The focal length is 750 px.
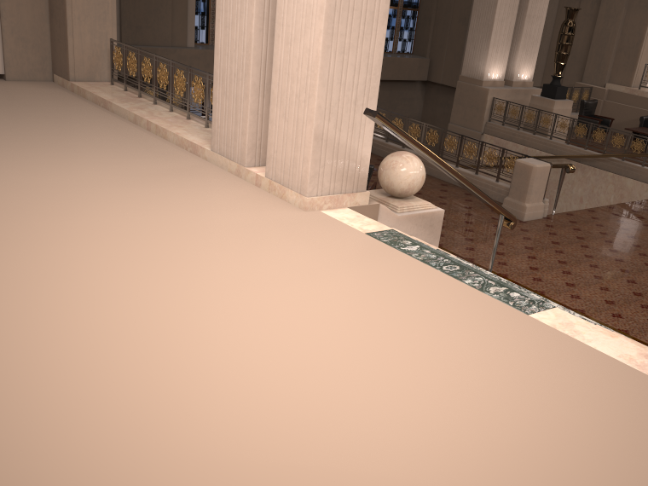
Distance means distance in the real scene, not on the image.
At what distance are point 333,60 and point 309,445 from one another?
4003 millimetres

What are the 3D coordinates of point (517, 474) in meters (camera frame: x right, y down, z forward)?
(0.90, 1.07, 3.36)

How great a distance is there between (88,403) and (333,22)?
405cm

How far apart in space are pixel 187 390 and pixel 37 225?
2.66 meters

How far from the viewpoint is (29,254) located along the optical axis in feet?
17.3

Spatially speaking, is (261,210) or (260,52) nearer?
(261,210)

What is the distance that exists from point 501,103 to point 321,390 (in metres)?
14.2

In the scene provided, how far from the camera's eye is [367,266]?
18.8 feet

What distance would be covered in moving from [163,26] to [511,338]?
16714mm

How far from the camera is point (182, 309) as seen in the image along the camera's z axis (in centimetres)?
468

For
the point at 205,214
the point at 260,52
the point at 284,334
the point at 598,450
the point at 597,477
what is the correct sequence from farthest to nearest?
the point at 260,52
the point at 205,214
the point at 284,334
the point at 598,450
the point at 597,477

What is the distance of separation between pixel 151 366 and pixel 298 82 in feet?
11.5

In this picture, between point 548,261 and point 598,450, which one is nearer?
point 598,450

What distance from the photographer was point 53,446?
3237 millimetres

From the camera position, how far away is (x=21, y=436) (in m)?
3.28

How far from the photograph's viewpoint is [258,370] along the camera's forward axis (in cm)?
405

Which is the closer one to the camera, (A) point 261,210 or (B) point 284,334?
(B) point 284,334

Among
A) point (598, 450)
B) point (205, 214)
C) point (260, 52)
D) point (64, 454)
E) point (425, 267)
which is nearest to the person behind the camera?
point (64, 454)

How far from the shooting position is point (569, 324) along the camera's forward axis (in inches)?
200

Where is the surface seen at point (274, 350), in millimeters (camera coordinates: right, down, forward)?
(-288, 615, 4295)

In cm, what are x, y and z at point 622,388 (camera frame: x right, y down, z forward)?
(175, 84, 427)

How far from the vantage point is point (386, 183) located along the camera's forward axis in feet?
25.9

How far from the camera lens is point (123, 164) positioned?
771 cm
